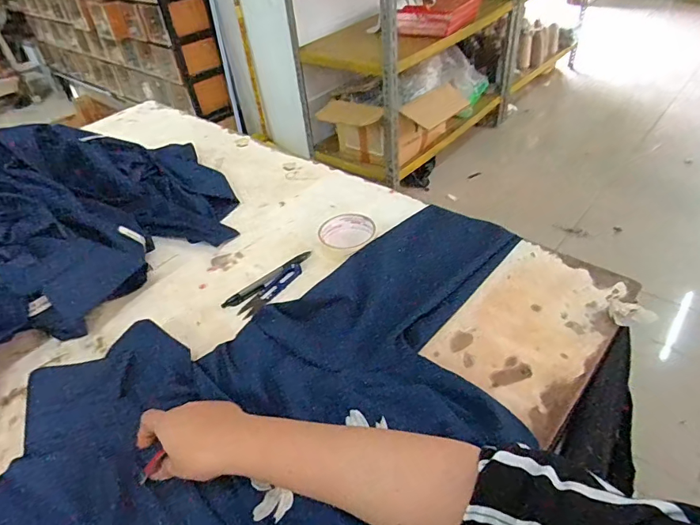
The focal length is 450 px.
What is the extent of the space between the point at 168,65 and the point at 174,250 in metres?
1.790

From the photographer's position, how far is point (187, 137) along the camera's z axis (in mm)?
975

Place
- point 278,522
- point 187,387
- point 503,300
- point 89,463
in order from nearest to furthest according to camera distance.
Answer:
point 278,522 → point 89,463 → point 187,387 → point 503,300

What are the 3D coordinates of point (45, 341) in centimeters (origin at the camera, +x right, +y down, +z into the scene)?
(-38.5, 10.0, 56.9)

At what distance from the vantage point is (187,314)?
57.9cm

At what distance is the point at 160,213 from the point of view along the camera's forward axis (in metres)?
0.715

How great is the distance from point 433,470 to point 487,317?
247mm

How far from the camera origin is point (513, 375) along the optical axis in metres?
0.468

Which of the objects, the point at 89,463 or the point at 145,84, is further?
the point at 145,84

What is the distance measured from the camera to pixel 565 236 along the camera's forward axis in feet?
5.805

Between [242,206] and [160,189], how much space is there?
0.139 metres

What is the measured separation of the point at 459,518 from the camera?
285 millimetres

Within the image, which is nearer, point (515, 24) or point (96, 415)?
point (96, 415)

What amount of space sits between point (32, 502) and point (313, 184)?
565 mm

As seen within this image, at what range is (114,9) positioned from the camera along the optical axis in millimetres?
2135

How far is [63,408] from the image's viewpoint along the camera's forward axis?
45.9 centimetres

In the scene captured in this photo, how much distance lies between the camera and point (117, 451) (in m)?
0.429

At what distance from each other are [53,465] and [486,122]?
2.139 m

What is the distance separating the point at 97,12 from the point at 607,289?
2.592 metres

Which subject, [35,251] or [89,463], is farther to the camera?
[35,251]

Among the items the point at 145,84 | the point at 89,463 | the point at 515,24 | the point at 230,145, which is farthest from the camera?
the point at 145,84

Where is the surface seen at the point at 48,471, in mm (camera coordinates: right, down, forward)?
(-280, 194, 418)

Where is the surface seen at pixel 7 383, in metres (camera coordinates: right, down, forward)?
(-0.403, 0.143, 0.529)
